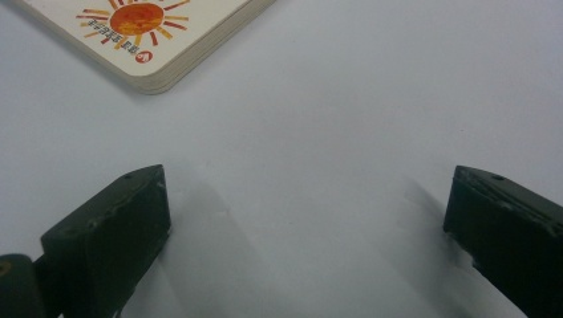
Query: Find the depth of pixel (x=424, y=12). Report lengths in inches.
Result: Approximately 5.8 in.
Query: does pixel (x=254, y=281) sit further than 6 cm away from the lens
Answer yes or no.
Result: Yes.
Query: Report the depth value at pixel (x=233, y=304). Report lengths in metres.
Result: Approximately 0.086 m.
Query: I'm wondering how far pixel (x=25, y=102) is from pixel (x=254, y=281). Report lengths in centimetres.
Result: Approximately 12.1 cm.
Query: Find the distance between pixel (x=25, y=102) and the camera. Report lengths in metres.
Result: Approximately 0.121 m.
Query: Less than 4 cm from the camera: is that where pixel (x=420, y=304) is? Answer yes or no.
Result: No.
